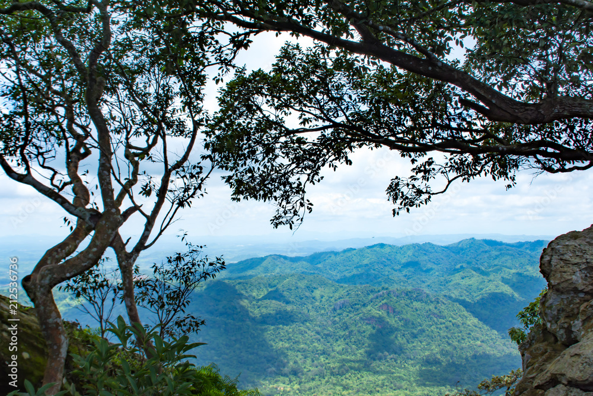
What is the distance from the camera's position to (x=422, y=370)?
54.0 m

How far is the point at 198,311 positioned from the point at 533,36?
246ft

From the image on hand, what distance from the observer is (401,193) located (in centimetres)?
662

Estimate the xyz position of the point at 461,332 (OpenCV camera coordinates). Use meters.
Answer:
(33.81, 27.56, 64.38)

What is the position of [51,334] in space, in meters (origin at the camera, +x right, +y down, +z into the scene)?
(-3.17, 1.77, 4.07)

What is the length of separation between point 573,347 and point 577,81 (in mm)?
4145

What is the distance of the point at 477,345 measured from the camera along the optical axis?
59156 millimetres

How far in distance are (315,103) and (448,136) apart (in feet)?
8.89

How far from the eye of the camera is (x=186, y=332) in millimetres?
6633

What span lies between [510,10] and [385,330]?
69044mm

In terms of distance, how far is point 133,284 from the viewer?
229 inches

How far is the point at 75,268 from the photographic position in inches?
162

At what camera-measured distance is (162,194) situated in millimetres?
5941

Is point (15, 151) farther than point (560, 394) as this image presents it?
Yes

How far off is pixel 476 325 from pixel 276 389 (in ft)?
147

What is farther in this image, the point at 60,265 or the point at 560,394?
the point at 60,265

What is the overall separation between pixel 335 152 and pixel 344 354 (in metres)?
60.4

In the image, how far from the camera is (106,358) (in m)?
2.72

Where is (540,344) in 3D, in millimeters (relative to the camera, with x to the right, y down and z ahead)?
(3095, 1858, 3988)

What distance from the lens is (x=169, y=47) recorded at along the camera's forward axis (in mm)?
5039

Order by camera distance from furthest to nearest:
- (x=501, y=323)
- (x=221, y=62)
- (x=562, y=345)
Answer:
1. (x=501, y=323)
2. (x=221, y=62)
3. (x=562, y=345)

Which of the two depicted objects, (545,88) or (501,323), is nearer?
(545,88)

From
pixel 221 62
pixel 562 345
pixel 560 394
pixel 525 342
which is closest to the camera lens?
pixel 560 394
